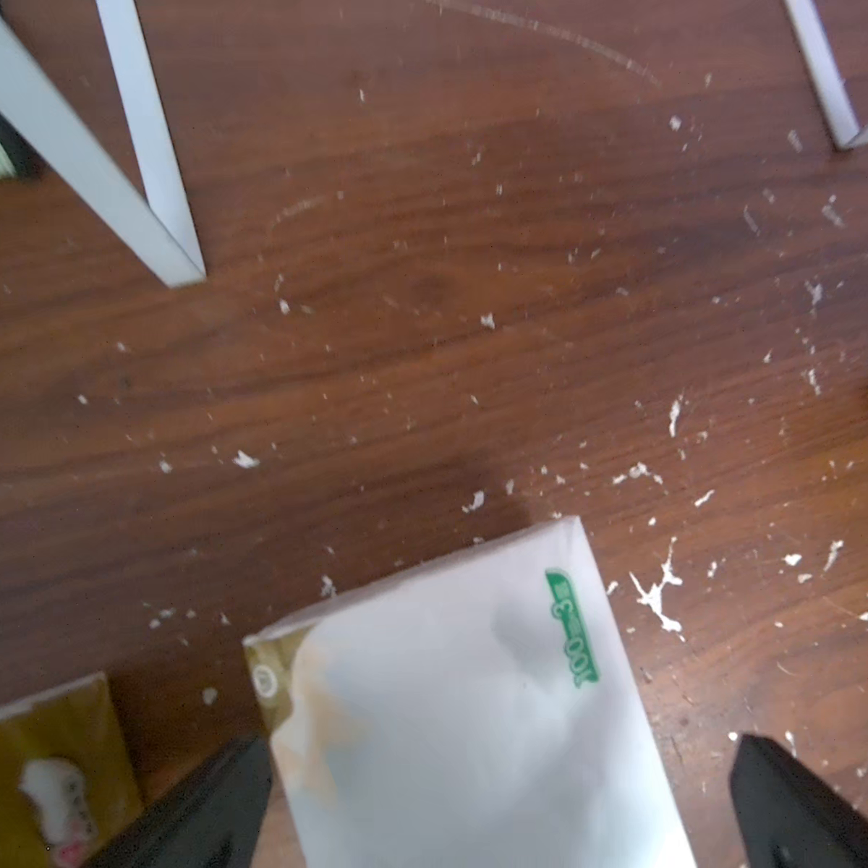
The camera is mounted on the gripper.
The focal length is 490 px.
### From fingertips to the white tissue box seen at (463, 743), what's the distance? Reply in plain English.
Distance from the claw tips to the white tissue box seen at (463, 743) is estimated at 0.4 in.

